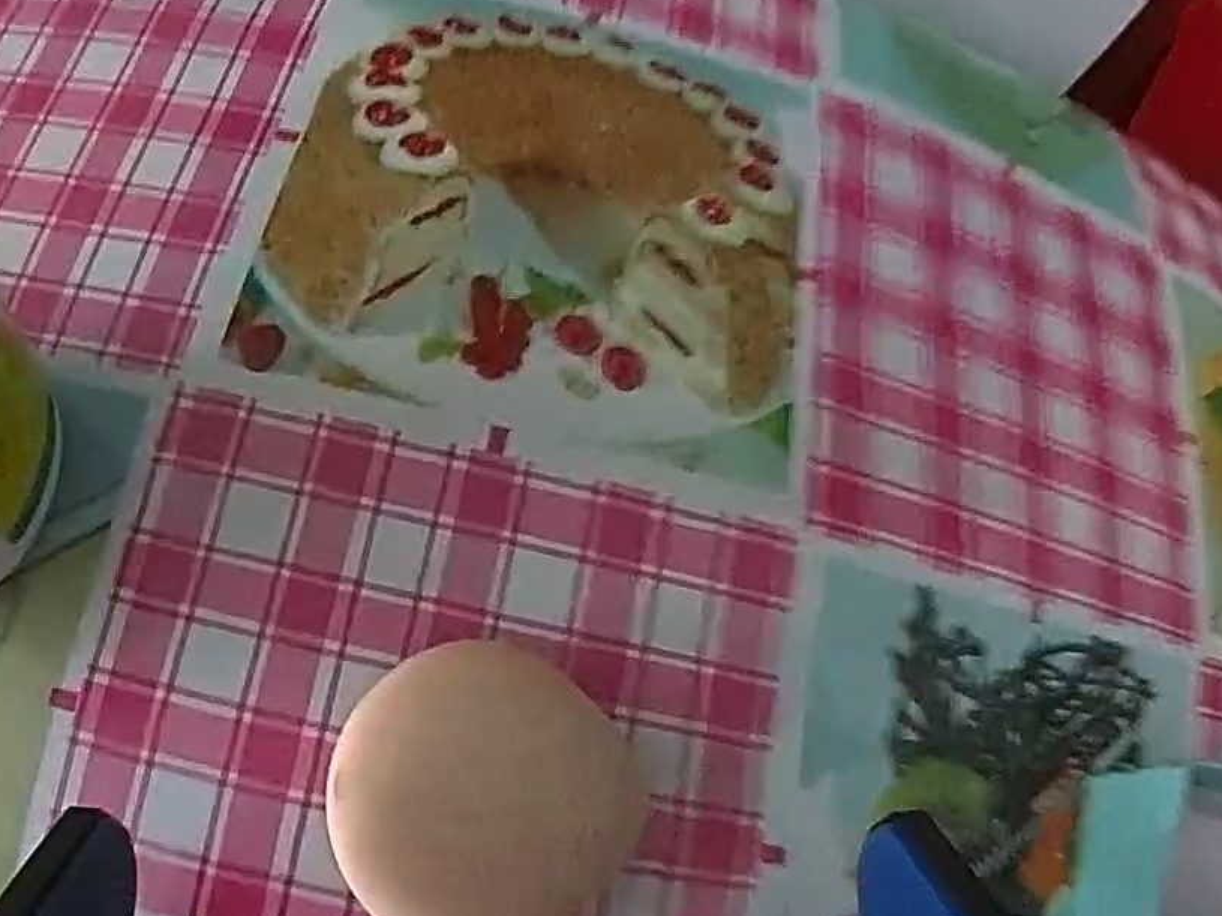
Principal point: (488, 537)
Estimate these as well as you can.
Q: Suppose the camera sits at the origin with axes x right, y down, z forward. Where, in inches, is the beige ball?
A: (-0.1, 1.3, 5.4)
